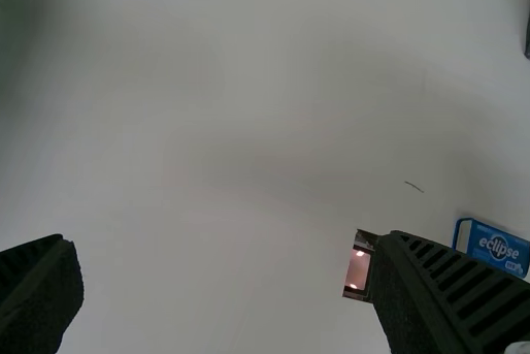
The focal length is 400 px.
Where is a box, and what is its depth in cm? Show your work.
Position in the image: (501, 250)
Opposite edges: (455, 230), (529, 261)
Size in pixels = sqrt((529 - 455)^2 + (261 - 230)^2) = 80 px
Actual size: about 7.7 cm
Depth = focal length * actual size / size in pixels = 400 * 7.7 / 80 = 38.5 cm
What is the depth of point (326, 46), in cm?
35.7
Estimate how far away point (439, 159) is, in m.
0.388
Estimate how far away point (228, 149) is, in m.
0.318
